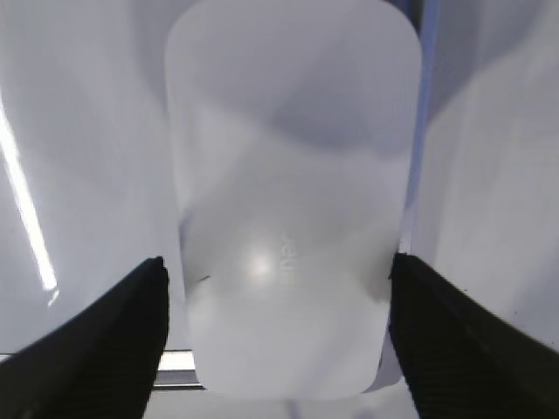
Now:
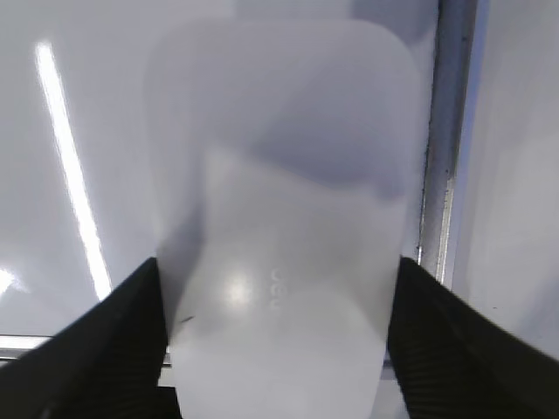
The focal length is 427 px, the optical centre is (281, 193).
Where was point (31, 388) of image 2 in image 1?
on the gripper
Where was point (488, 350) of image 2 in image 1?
on the gripper
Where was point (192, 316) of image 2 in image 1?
moved
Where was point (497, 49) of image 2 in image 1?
out of view
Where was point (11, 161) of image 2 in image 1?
out of view
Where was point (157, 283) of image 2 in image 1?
on the gripper
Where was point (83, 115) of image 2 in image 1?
out of view
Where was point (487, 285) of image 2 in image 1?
[454, 260]
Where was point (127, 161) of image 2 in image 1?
out of view
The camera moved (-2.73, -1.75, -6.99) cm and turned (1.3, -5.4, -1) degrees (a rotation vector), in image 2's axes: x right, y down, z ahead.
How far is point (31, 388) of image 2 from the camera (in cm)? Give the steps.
In image 1: it moves with the camera, so can't triangulate
Depth ≈ 6.3 cm
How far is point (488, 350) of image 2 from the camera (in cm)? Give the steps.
In image 1: it moves with the camera, so can't triangulate
Depth ≈ 7.5 cm
